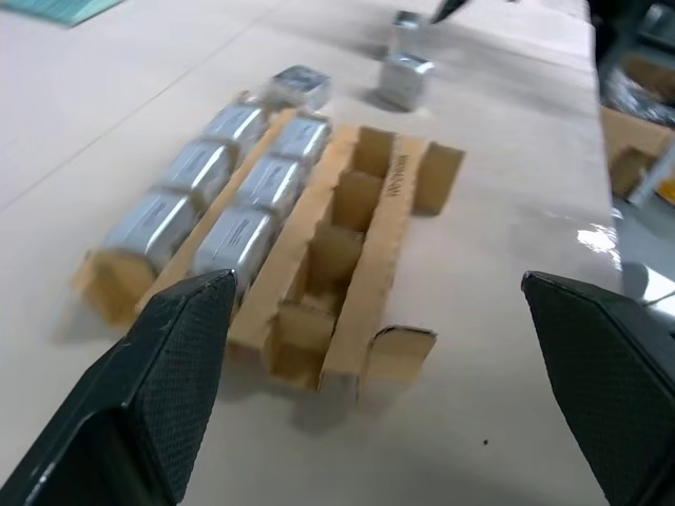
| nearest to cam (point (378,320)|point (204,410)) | Point (204,410). |
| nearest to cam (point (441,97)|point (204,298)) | Point (204,298). |
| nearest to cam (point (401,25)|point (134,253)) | Point (134,253). |
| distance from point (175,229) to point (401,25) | 35 centimeters. |
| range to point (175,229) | 20 centimeters. |
